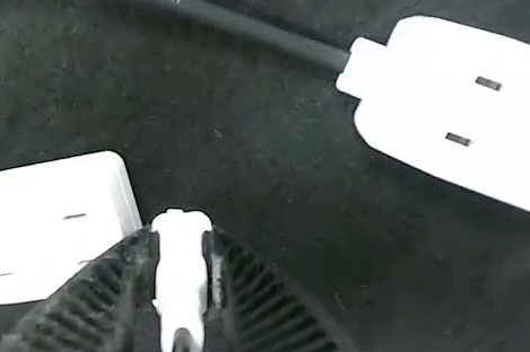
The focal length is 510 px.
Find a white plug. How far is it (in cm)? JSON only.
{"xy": [180, 282], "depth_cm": 11.7}
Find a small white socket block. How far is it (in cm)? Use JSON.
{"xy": [23, 226], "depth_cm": 12.4}
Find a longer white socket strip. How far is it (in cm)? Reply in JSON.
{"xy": [476, 112], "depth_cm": 9.6}
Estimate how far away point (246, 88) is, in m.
0.118
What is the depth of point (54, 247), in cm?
12.6
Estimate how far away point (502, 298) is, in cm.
13.4
